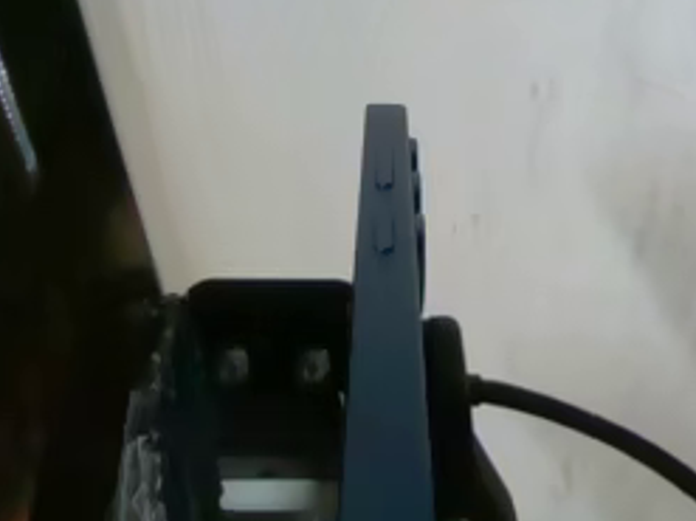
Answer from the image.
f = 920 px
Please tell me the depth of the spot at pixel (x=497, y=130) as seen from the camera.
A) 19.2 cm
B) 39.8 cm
B
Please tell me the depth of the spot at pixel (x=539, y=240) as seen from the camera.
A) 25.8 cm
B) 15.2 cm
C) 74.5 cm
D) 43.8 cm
D
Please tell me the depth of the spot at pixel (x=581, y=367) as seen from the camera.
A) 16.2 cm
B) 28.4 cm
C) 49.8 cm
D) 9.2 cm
C
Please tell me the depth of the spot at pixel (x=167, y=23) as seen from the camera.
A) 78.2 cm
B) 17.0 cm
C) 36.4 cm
C
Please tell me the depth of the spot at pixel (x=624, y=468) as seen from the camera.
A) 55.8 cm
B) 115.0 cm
A
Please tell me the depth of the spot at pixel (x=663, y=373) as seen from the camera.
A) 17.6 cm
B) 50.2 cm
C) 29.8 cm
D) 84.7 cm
B
